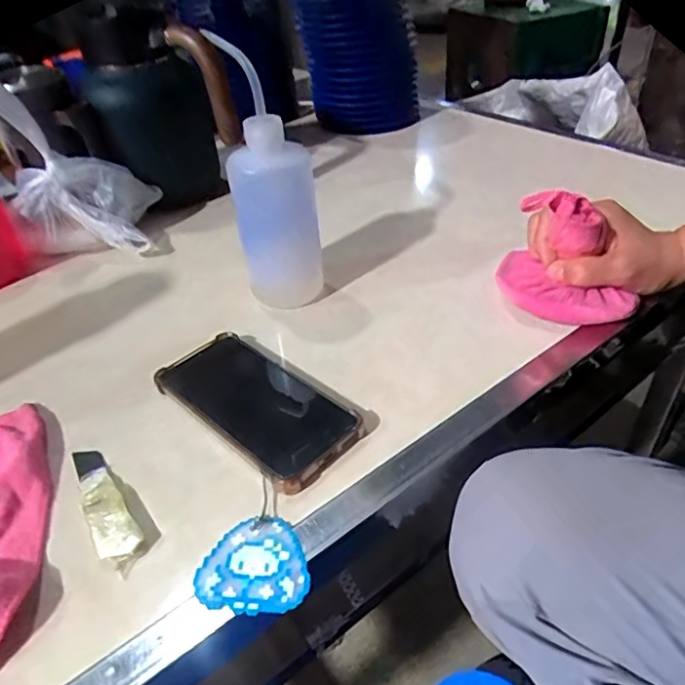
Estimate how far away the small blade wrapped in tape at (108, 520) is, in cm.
35.2
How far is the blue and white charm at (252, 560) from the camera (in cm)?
31.4
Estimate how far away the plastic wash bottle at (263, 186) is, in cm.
47.2
